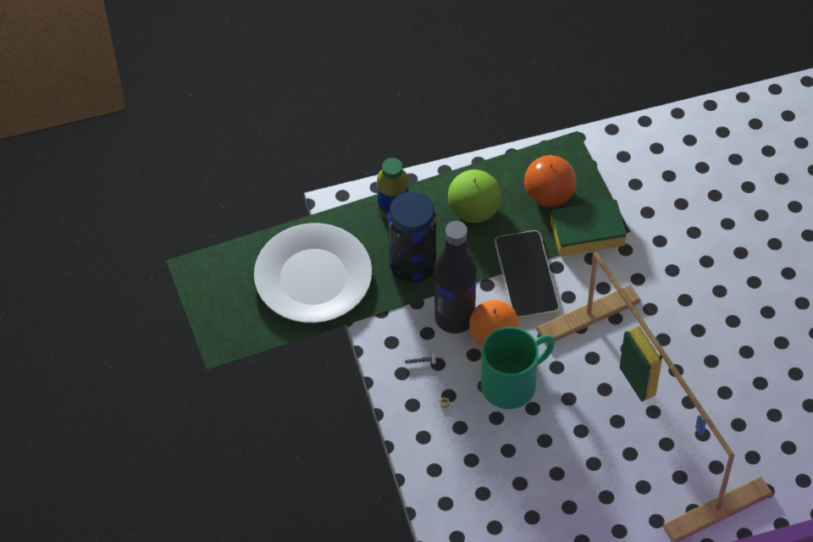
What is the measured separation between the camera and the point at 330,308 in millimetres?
3082

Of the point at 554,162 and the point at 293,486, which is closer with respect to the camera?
the point at 554,162

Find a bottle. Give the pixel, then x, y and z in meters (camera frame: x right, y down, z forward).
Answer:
(390,185), at (-0.023, -0.128, 3.110)

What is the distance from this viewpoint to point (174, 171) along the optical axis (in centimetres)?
424.0

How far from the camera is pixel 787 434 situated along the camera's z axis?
297.5 cm

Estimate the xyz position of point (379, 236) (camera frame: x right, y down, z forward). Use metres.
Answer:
(-0.041, -0.052, 3.164)

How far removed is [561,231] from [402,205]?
0.26m

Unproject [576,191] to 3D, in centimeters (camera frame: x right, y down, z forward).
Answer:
(26.1, -12.2, 320.4)

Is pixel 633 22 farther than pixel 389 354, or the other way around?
pixel 633 22

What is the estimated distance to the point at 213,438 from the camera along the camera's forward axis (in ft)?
12.82

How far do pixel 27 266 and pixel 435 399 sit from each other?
4.511ft

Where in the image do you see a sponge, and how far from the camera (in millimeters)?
(640,363), 2885 millimeters

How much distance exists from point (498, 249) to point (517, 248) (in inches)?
1.11

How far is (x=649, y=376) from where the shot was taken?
9.493 feet

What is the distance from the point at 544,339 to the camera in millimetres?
2967

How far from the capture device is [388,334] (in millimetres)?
3073

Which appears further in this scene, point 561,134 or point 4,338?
point 4,338

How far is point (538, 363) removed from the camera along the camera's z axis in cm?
301.4

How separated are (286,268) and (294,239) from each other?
0.159ft
